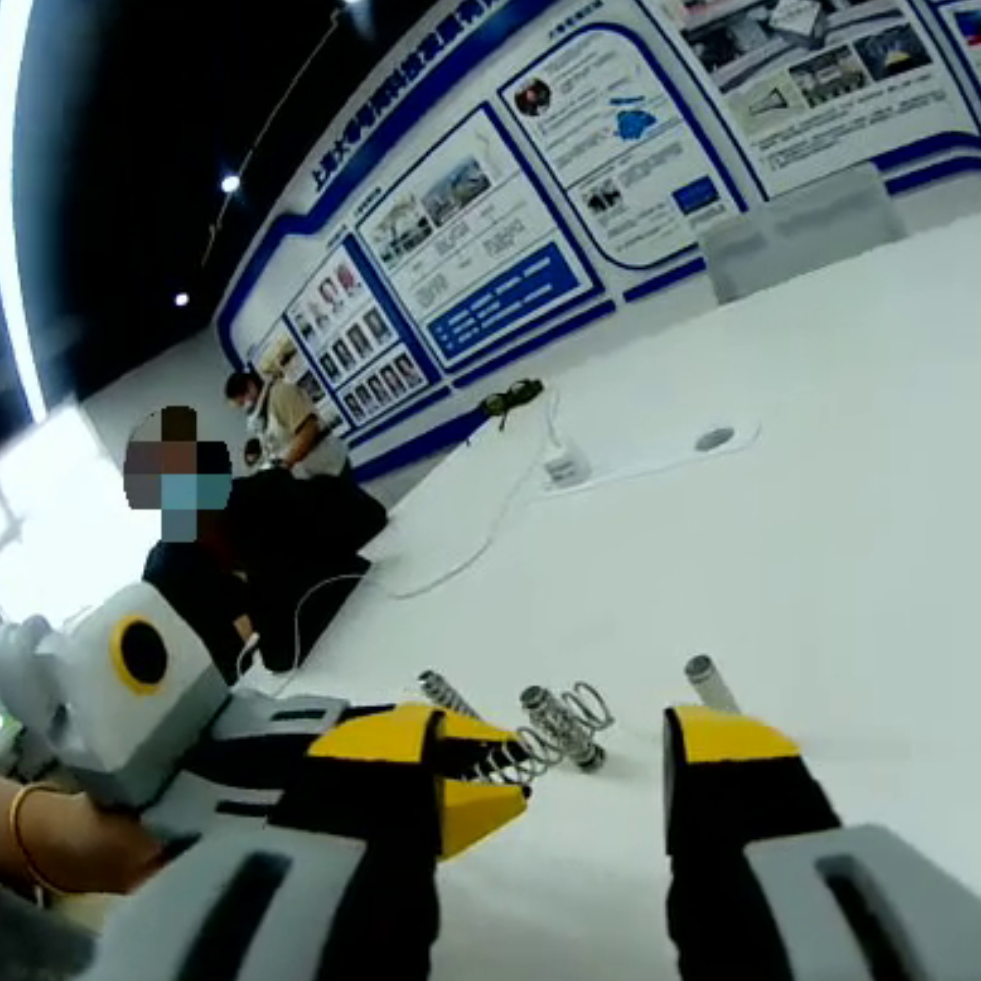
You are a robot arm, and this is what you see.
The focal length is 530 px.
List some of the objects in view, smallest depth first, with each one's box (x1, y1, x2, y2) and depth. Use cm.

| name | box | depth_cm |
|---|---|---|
| metal cylinder | [683, 656, 741, 714] | 18.3 |
| white power adapter | [542, 439, 590, 489] | 56.9 |
| gray chair | [701, 164, 905, 305] | 80.5 |
| blue white poster board | [499, 25, 741, 270] | 194.0 |
| blue white poster board | [358, 106, 598, 368] | 251.2 |
| blue white poster board | [285, 235, 429, 426] | 334.3 |

